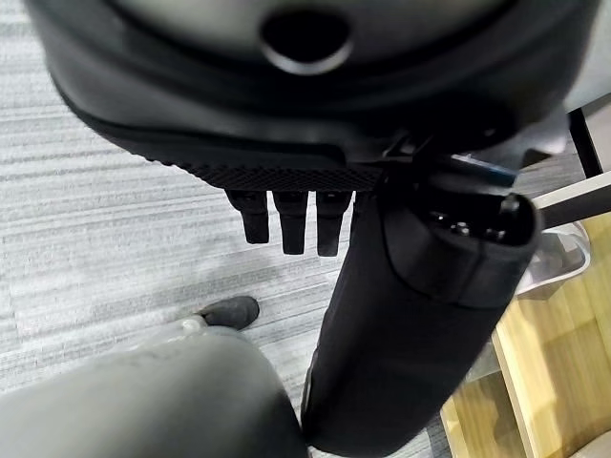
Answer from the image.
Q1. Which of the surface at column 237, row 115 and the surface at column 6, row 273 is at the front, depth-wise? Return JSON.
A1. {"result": "surface at column 237, row 115"}

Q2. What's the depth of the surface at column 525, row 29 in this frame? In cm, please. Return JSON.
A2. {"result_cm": 4}

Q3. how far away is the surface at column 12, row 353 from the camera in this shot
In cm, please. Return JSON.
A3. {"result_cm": 47}

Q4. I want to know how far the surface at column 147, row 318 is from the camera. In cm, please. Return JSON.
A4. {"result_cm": 52}

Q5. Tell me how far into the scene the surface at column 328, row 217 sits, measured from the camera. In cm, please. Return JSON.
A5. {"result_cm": 14}

